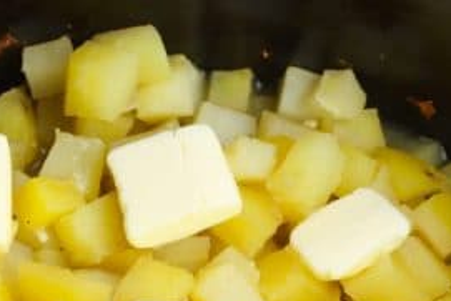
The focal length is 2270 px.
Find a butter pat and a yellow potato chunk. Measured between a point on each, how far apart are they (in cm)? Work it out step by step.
Butter pat: at (173, 185), depth ≈ 59.2 cm
Yellow potato chunk: at (60, 291), depth ≈ 58.0 cm
Gap across the image ≈ 4.0 cm
Depth gap = 59.2 - 58.0 = 1.2 cm
Distance = sqrt(gap across the image^2 + depth gap^2) = sqrt(4.0^2 + 1.2^2) = 4.2 cm
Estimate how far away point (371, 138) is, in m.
0.642
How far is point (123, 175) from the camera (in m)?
0.595
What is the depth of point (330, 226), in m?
0.597
